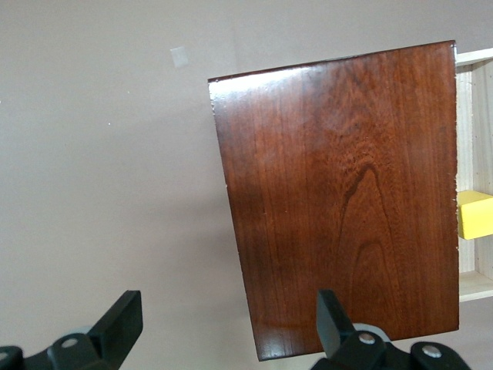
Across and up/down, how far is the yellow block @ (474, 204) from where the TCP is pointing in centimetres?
I'd say 30.4 cm right and 2.2 cm up.

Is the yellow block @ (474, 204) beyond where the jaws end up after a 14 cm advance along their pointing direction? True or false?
true

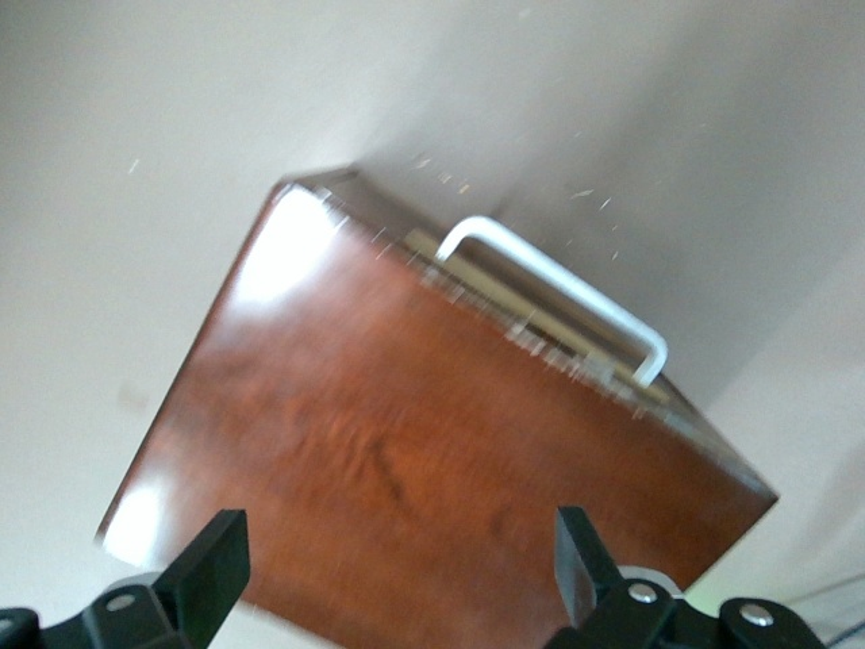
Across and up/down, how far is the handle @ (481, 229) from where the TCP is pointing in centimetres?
I'd say 3.7 cm right and 10.9 cm up.

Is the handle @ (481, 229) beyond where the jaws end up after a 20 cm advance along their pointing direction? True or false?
false

